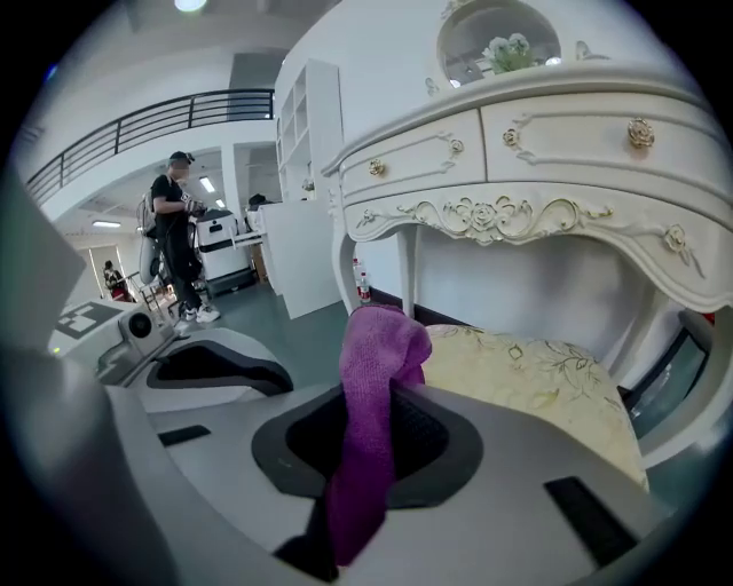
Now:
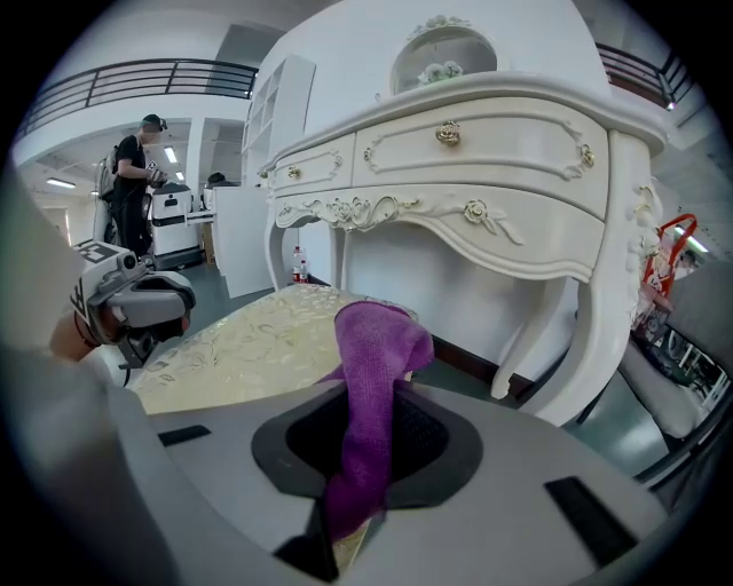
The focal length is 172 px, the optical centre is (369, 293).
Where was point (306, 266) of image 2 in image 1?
[366, 278]
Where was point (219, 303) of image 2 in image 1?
[277, 324]
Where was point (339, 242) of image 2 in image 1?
[409, 250]
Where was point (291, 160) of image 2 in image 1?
[367, 155]
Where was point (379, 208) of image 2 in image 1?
[548, 214]
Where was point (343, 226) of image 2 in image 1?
[476, 236]
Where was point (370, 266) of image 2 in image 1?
[449, 274]
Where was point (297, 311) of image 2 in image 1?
[498, 395]
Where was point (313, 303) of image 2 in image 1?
[503, 371]
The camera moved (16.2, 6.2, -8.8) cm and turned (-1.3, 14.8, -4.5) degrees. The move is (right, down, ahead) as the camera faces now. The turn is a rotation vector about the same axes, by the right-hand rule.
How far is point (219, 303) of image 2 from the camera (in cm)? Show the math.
Same point in image 1: (277, 324)
Lens distortion: too large to triangulate
Depth ≈ 102.0 cm
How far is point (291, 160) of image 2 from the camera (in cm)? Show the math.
Same point in image 1: (367, 155)
Lens distortion: too large to triangulate
Depth ≈ 39.6 cm
